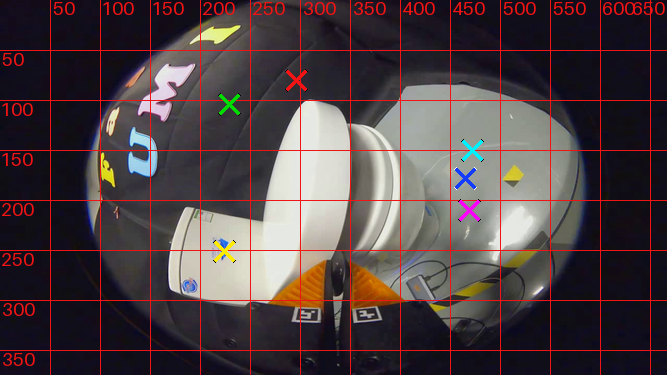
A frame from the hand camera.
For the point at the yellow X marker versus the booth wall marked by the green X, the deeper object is the booth wall marked by the green X.
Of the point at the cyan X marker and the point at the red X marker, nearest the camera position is the point at the cyan X marker.
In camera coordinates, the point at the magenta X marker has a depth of fifteen inches.
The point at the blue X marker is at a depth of seventeen inches.
